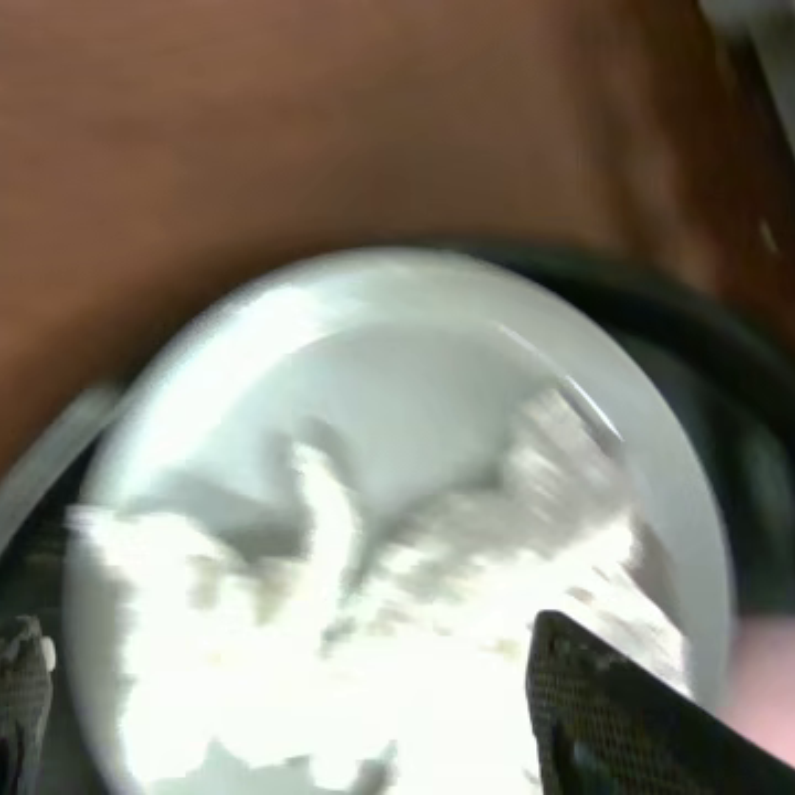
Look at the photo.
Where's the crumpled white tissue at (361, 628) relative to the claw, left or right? right
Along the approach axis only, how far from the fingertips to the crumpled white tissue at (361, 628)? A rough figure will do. approximately 8 cm
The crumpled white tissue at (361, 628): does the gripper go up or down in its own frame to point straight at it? down
